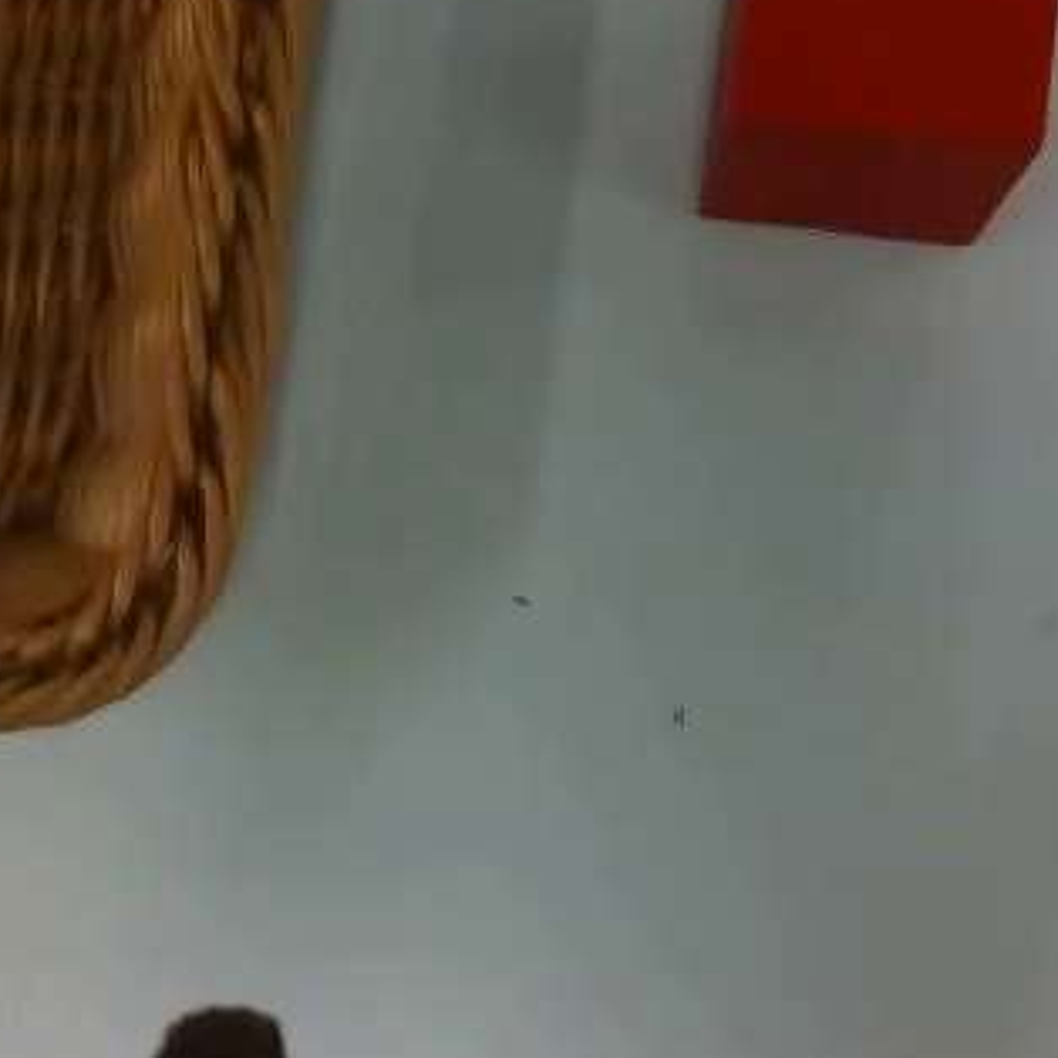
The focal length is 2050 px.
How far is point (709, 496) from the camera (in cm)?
36.5
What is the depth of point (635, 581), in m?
0.36
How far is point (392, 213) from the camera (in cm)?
37.9
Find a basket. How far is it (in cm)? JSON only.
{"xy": [183, 341], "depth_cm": 31.3}
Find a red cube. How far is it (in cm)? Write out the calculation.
Position in the image: (884, 35)
Edges: (725, 16), (1053, 54)
Span in the image = sqrt((1053 - 725)**2 + (54 - 16)**2) = 330 px
Real span ~ 5.1 cm
Depth = focal length * real span / span in the image = 2050 * 5.1 / 330 = 31.7 cm
